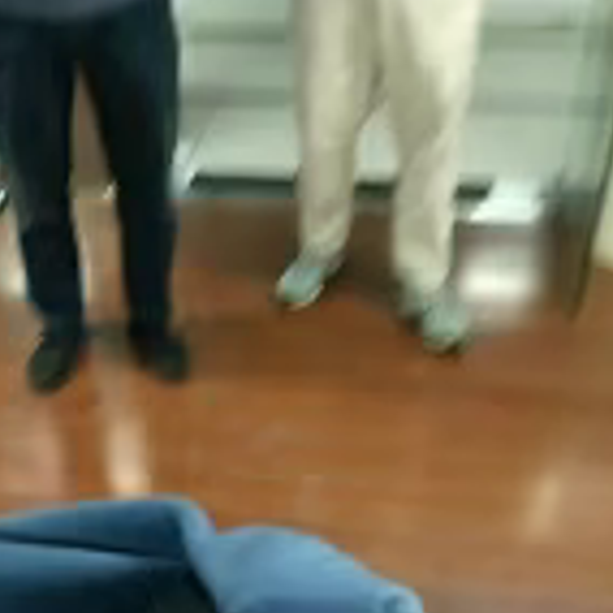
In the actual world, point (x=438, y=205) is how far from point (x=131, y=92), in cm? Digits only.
78.3
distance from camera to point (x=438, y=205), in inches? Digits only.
88.2
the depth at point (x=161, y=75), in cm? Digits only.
177.1
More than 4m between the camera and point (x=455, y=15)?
no
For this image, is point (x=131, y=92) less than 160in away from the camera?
yes
